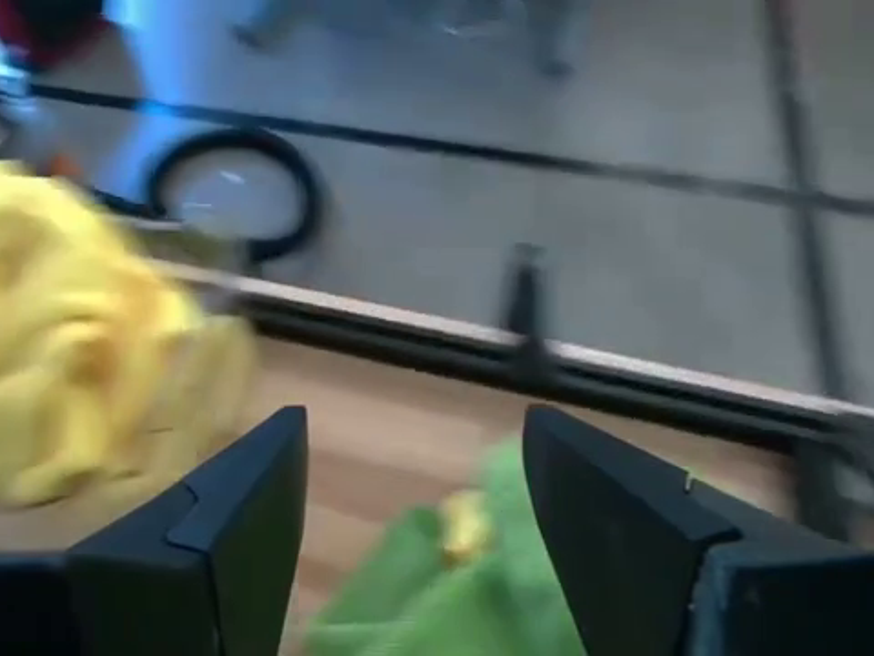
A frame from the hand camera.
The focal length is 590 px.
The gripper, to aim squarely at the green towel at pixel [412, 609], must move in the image down.
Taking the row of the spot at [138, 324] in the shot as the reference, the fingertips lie below it.
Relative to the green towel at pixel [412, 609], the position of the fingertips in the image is higher.
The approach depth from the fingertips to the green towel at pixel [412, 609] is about 9.0 cm.
